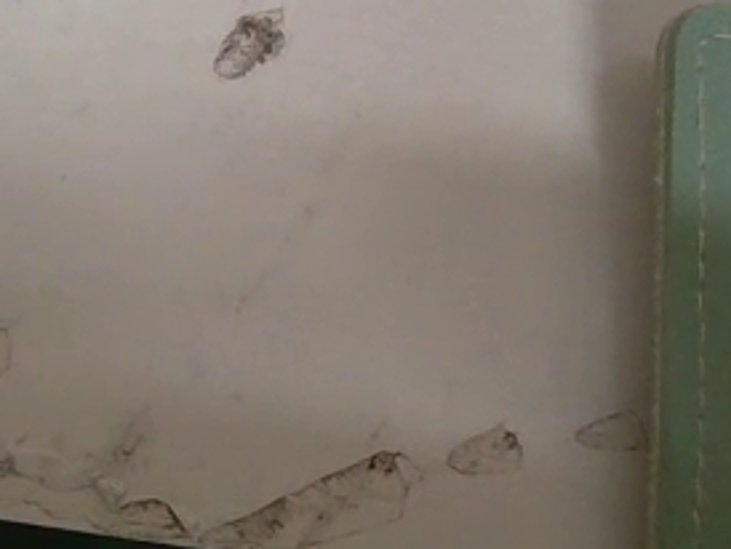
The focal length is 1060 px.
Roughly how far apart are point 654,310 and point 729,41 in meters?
0.028

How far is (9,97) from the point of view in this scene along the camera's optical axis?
101mm

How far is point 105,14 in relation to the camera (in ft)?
0.339

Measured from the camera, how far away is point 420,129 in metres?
0.106

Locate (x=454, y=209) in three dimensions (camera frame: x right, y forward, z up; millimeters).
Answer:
(9, 106, 7)

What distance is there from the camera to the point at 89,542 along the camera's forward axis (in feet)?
0.324

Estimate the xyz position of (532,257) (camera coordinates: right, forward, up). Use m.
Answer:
(0.017, 0.107, 0.002)

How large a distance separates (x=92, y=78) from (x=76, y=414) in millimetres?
33

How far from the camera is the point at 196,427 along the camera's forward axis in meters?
0.101

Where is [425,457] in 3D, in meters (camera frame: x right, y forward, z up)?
(0.006, 0.103, -0.018)

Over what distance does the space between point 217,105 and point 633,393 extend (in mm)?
50

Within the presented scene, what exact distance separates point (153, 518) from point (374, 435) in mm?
22

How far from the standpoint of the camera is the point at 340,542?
0.102 meters

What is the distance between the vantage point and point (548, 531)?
10.4 cm

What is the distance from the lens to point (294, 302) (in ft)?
0.338

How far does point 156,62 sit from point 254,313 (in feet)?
0.088

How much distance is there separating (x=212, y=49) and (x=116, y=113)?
0.45 inches

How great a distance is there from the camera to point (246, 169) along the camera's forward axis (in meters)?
0.104
